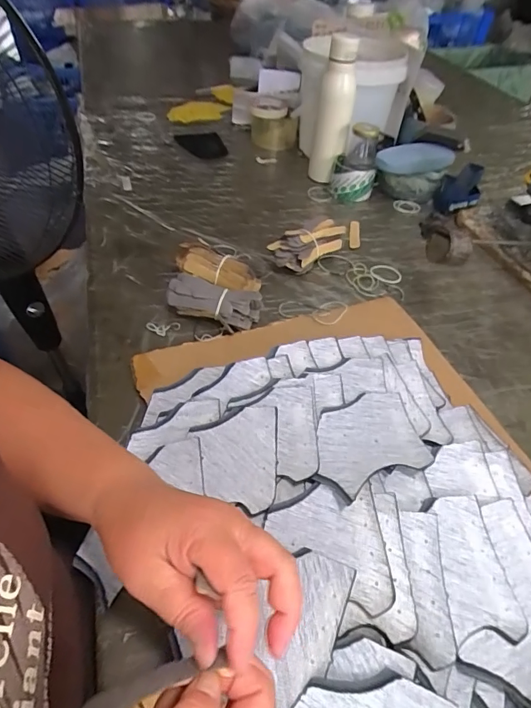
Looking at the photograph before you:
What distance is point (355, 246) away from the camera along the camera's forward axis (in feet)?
2.423

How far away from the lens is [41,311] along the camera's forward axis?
2.577 ft

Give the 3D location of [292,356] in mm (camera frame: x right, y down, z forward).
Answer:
(29, 3, 482)

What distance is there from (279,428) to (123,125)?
3.038 ft

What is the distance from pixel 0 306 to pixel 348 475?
2.731 feet

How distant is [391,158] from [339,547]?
0.705m

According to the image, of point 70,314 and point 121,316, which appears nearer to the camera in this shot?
point 121,316

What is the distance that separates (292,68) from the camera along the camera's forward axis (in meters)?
1.014

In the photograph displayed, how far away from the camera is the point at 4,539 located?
250mm

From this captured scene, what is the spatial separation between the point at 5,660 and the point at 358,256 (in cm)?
64.5

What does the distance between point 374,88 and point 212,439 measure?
30.80 inches

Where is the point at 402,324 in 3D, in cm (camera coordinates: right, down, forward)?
(17.8, -3.8, 57.6)

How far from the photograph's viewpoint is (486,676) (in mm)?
293

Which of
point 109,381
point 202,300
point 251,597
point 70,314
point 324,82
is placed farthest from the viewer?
point 70,314

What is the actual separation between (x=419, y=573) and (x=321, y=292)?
1.324 feet

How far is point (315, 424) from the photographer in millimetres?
424

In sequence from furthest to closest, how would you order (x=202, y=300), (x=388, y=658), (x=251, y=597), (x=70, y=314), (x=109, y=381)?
(x=70, y=314), (x=202, y=300), (x=109, y=381), (x=388, y=658), (x=251, y=597)

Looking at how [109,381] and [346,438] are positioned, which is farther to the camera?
[109,381]

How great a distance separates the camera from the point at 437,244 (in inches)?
23.18

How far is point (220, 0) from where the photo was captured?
1.663 metres

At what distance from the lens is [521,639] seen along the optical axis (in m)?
0.309

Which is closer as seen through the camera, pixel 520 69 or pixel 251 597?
pixel 251 597

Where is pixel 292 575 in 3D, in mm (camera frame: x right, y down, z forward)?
(15, 125, 250)
